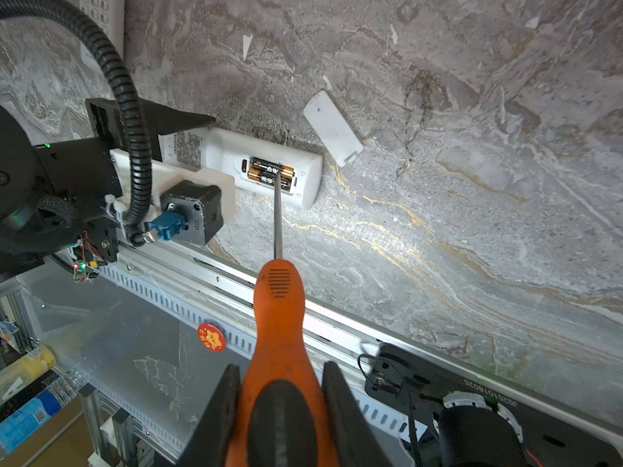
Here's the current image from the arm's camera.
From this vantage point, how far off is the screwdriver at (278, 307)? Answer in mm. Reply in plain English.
From where the picture was taken, the screwdriver at (278, 307) is about 101 mm away.
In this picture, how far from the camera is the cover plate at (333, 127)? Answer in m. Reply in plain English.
Seen from the camera, the cover plate at (333, 127) lies at a depth of 0.224 m.
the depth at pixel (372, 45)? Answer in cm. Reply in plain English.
Along the camera's viewing axis, pixel (372, 45) is 20.5 cm out.
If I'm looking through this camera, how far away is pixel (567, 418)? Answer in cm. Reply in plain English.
Measured from the camera, pixel (567, 418) is 27.0 cm away.
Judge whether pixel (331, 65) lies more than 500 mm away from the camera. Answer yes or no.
no
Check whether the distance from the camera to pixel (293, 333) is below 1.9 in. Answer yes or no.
no
